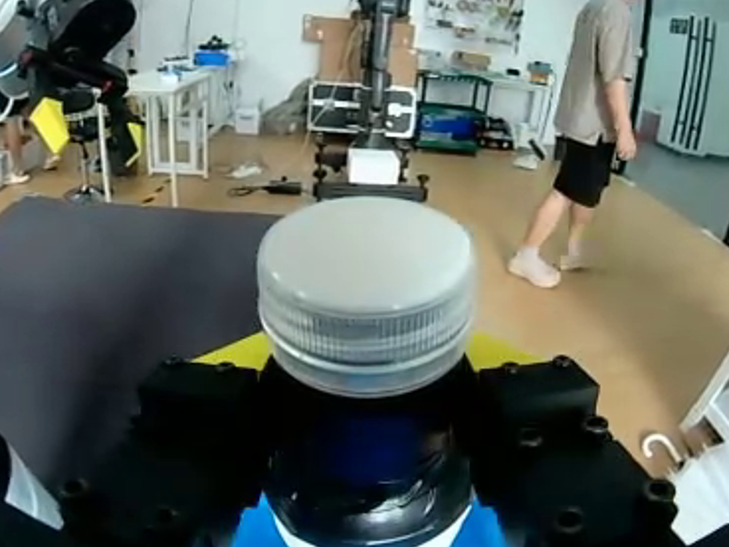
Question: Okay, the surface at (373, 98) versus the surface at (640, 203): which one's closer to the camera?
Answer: The surface at (373, 98)

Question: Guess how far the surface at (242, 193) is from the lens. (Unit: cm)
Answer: 258 cm

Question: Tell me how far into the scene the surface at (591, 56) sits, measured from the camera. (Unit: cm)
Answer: 132 cm

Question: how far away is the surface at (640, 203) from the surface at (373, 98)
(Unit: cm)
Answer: 243 cm

